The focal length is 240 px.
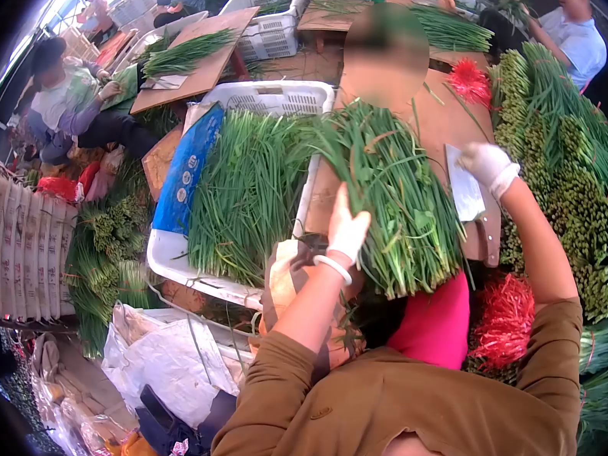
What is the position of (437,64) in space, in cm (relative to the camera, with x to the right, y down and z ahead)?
(69.0, -87.6, 87.8)

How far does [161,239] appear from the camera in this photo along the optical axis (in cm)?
64.3

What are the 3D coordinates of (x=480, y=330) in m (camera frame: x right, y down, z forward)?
(0.420, 0.249, 0.413)

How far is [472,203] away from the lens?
0.442m

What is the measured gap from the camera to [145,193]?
1099mm

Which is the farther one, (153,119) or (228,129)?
(153,119)

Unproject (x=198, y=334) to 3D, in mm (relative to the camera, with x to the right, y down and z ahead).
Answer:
(-290, 287, 550)

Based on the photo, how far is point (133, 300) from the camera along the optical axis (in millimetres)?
794

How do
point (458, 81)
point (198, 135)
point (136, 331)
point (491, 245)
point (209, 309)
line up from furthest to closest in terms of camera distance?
1. point (209, 309)
2. point (198, 135)
3. point (136, 331)
4. point (458, 81)
5. point (491, 245)

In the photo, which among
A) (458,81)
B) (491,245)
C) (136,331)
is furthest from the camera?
(136,331)

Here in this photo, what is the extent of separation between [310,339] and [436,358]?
10.61 inches

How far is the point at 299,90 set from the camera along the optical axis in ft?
2.207

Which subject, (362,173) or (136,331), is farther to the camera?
(136,331)

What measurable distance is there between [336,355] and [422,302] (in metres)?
0.213

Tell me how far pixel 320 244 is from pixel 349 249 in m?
0.115

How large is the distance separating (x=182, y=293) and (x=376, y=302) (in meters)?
0.811

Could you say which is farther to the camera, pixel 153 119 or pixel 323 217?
pixel 153 119

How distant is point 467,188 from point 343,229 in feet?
1.065

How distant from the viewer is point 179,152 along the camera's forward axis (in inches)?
26.01

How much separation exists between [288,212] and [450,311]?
0.507 meters

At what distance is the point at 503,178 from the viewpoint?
9.92 inches

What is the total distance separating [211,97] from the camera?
2.434ft

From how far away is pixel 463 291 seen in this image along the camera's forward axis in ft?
1.333
